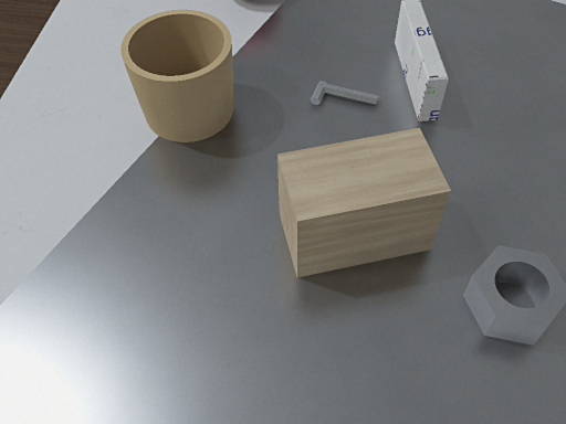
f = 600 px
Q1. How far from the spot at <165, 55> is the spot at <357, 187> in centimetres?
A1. ~14 cm

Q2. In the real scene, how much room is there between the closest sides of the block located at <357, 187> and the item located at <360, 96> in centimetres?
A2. ~5 cm

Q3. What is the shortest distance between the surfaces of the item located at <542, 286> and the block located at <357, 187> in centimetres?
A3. ~2 cm

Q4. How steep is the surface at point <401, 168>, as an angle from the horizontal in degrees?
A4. ~0°

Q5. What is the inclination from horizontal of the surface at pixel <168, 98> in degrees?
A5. ~87°

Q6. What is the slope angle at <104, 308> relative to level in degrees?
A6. ~0°

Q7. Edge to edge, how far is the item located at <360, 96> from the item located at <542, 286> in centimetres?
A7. ~10 cm

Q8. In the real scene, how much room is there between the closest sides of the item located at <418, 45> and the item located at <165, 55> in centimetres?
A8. ~9 cm

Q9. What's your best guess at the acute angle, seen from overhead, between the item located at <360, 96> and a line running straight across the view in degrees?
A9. ~20°

